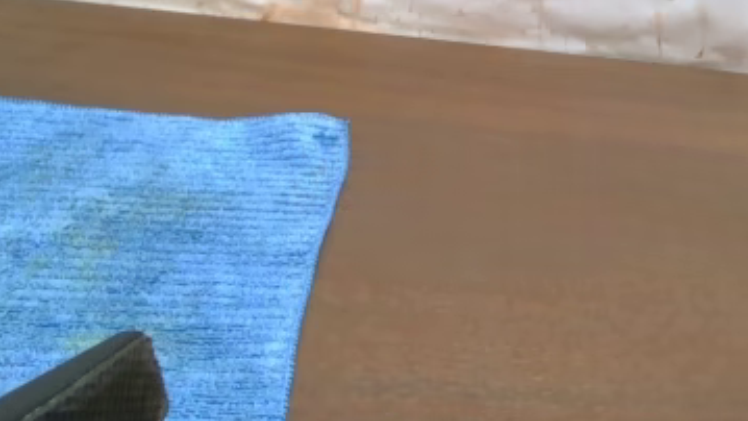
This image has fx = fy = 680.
**fingertips to the cloth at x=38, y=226, forward component along the approach axis only?**
8.0 in

**From the wrist camera, does the cloth show up left or right of the gripper?**
Left

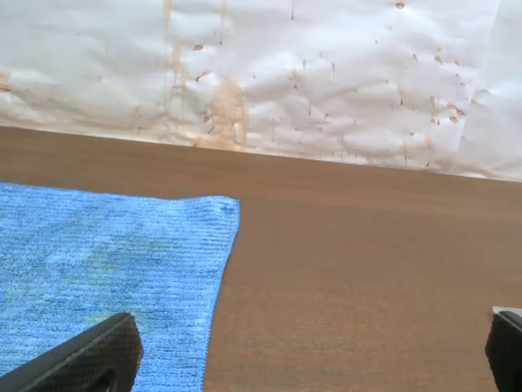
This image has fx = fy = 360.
**fingertips to the cloth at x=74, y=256, forward component along the approach axis only?**
8.0 in

**From the wrist camera, does the cloth show up left or right of the gripper?**
Left

